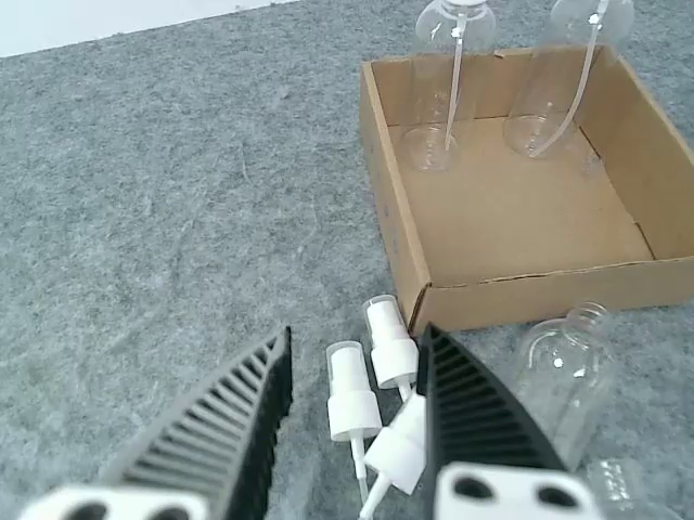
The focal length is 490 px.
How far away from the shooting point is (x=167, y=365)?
263 mm

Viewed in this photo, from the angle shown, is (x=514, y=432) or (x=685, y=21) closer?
(x=514, y=432)

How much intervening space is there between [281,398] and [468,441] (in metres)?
0.04

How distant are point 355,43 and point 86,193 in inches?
9.84

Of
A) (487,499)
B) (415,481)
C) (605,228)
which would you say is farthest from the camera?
(605,228)

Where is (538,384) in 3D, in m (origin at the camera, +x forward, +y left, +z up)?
(0.250, -0.098, -0.061)

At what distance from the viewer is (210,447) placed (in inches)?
3.40

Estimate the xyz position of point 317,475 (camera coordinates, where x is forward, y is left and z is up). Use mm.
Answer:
(232, 13, -99)

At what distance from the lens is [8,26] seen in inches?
15.56

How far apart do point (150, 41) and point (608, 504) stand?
464mm

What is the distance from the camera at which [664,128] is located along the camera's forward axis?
0.28 metres

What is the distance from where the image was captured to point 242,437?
8.9 centimetres

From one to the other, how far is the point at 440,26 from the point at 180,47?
25.1cm

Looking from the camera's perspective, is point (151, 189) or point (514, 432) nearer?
point (514, 432)

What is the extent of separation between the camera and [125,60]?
1.346ft

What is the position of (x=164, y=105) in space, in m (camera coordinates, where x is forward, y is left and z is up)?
(0.379, 0.140, 0.123)

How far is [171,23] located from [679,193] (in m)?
0.42

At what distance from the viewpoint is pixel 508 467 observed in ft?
0.27

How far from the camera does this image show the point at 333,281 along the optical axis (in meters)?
0.29

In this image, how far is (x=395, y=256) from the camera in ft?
0.92

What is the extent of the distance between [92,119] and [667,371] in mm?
411

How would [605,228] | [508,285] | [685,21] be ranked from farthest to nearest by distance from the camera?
[685,21], [605,228], [508,285]

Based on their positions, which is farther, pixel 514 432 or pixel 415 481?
pixel 415 481
